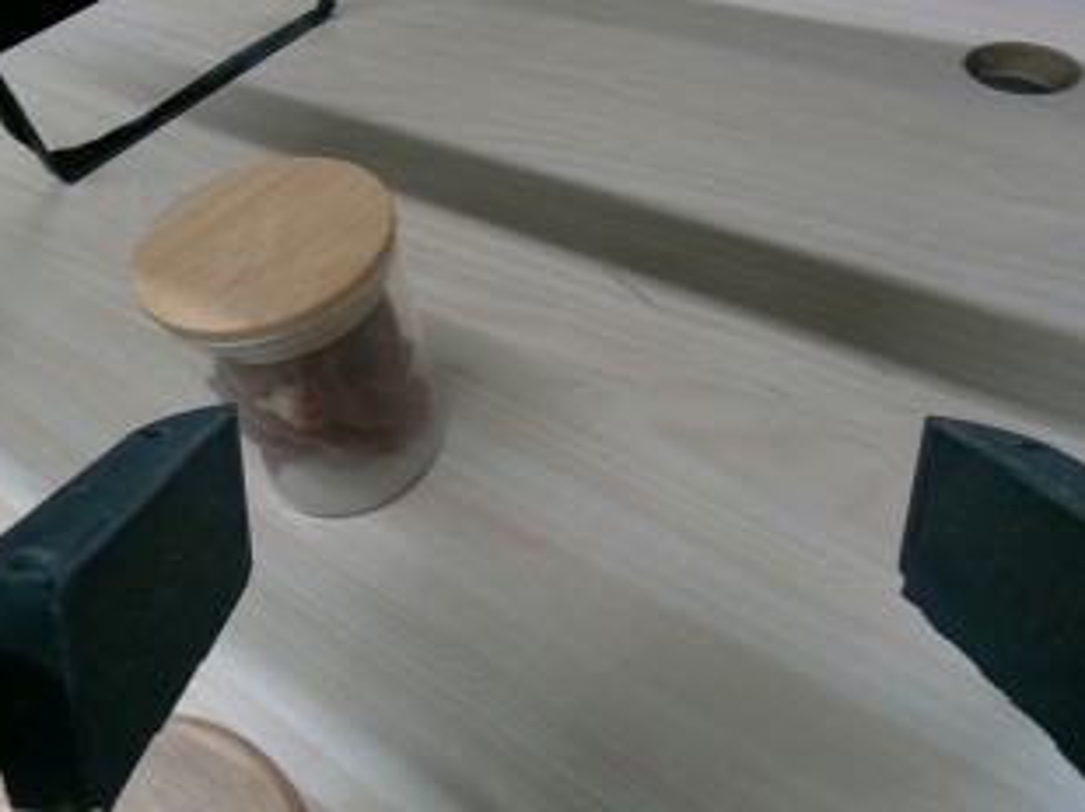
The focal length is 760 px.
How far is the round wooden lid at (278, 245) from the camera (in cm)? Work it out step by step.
Real size ≈ 6.5 cm
Opposite edges: (133, 282), (394, 217)
Size in the image = √((394 − 133)² + (282 − 217)²) = 269 px
Distance = focal length × real size ÷ size in the image = 760 × 6.5 ÷ 269 = 18.4 cm
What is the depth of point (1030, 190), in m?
0.301
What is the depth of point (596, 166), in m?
0.341
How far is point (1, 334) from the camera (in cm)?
31.1
